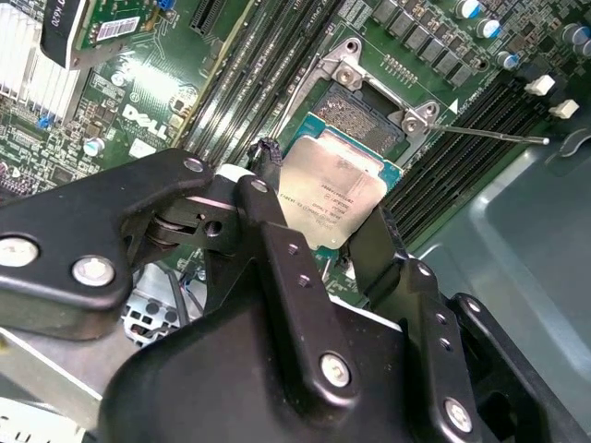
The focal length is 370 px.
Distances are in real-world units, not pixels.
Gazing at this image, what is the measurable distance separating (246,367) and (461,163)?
0.196m

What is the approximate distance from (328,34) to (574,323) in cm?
17.0

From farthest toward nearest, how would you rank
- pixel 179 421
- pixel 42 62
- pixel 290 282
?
pixel 42 62, pixel 290 282, pixel 179 421

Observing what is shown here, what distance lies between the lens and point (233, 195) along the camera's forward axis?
0.373ft

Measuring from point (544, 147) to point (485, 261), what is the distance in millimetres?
76

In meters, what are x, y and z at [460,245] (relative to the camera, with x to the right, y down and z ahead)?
(0.102, 0.017, 0.224)

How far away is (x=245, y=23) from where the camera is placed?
0.588 feet

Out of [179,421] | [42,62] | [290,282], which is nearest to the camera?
[179,421]

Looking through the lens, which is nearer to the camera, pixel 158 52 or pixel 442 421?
pixel 442 421

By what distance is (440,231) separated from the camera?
0.243 m

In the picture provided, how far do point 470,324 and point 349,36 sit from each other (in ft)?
0.480

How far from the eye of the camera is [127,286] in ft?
0.209

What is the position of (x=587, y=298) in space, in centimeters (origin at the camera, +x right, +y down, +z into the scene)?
(12.1, 3.3, 14.8)

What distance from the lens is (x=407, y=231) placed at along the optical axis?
24.4 cm

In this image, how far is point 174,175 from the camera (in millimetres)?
99

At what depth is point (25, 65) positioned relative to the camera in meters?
0.184

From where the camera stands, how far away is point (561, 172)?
0.192 metres

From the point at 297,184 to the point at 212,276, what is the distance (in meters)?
0.055

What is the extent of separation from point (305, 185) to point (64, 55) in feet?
0.321

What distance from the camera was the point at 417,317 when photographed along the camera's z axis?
94mm

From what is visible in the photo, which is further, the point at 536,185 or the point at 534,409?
the point at 536,185

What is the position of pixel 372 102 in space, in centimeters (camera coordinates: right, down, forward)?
(4.3, -6.3, 19.9)
